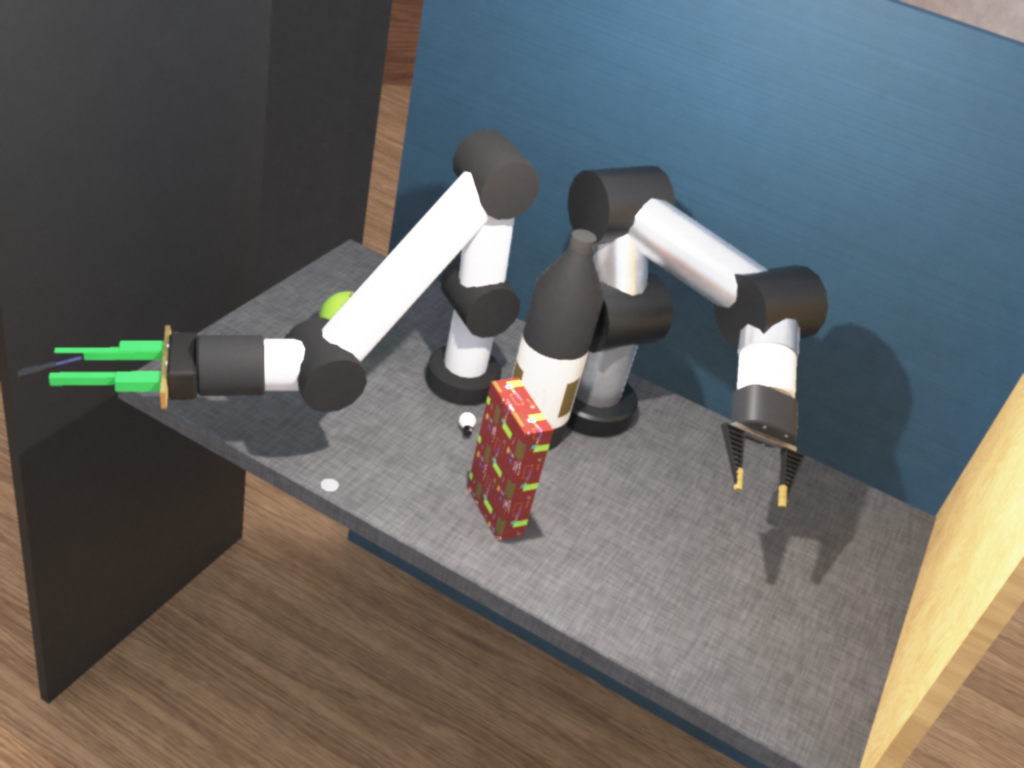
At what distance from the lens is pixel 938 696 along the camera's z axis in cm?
97.3

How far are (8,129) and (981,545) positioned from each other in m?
1.204

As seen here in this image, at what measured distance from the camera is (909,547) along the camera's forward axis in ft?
4.656

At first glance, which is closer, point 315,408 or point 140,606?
point 315,408

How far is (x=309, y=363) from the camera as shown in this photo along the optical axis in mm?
1231

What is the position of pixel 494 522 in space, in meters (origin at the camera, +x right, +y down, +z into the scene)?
(-0.021, 0.168, 1.281)

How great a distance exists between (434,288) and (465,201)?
0.432 meters

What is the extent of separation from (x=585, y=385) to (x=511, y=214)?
28.3cm

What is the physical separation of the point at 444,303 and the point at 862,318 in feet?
2.071

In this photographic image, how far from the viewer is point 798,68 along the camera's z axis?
1433mm

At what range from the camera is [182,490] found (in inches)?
79.68

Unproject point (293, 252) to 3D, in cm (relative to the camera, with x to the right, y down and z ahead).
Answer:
(-54.2, -32.6, 262.6)

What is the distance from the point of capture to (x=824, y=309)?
1.327 meters

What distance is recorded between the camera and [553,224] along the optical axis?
173.6 cm

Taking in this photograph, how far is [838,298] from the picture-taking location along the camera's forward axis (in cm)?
156.0

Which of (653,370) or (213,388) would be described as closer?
(213,388)

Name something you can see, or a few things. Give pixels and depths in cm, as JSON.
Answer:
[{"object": "plug", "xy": [46, 367], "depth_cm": 119.4}, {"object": "bulb", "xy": [467, 423], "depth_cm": 141.7}]

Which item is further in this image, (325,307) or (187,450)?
(187,450)
